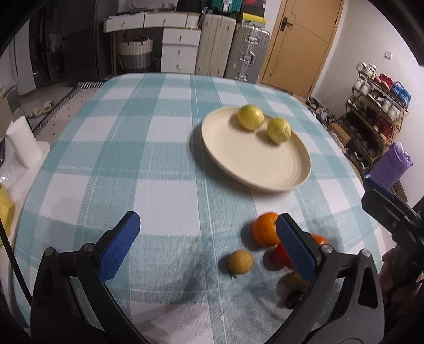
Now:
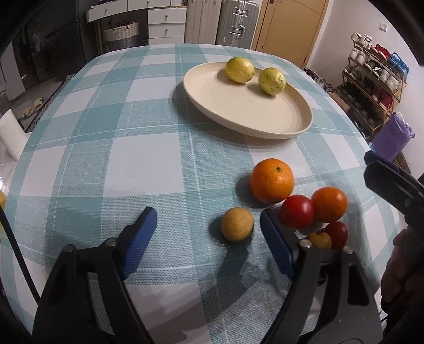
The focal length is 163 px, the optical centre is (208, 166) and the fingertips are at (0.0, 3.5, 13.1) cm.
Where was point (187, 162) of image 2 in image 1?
[203, 210]
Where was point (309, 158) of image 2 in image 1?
[303, 206]
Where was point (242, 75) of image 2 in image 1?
[253, 124]
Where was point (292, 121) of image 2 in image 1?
[293, 171]
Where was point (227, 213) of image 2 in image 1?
[234, 254]
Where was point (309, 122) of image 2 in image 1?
[308, 173]
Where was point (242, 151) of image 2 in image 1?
[248, 201]
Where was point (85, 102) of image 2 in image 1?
[105, 133]
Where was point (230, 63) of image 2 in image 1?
[243, 111]
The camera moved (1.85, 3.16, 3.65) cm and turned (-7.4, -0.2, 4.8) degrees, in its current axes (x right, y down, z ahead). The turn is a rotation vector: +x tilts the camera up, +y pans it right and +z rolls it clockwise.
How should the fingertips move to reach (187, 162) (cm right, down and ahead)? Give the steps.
Same point in image 1: (203, 210)
Lens distortion: small
Without the rotation = (203, 210) rotated by (7.4, 0.2, -4.8) degrees = (206, 188)
Shift in y = 188 − 162 = 26 px
Pixels from centre = 188 − 166 = 22 px
Depth = (focal length × move down − pixels from centre × move ahead) ÷ shift = (163 × 3.16 − 22 × 3.65) ÷ 26 = (515.08 − 80.3) ÷ 26 = 434.78 ÷ 26 = 16.7 cm
Right of the camera = (x − centre x) × depth ÷ focal length = (187 − 208) × 16.7 ÷ 163 = -2.2 cm
Down from the camera = (y − centre y) × depth ÷ focal length = (162 − 166) × 16.7 ÷ 163 = -0.4 cm
From the fingertips = (right, down, depth) − fingertips = (-2.2, -0.4, 16.7) − (0.0, 3.5, 13.1) = (-2.2, -3.9, 3.6) cm
Between the fingers? no
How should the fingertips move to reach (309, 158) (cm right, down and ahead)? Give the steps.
Same point in image 1: (303, 206)
Lens distortion: too large to triangulate
Estimated depth ≈ 18.8 cm
Right of the camera ≈ 13.6 cm
Down from the camera ≈ -1.0 cm
From the fingertips = (right, down, depth) − fingertips = (13.6, -1.0, 18.8) − (0.0, 3.5, 13.1) = (13.6, -4.5, 5.7) cm
Between the fingers? no
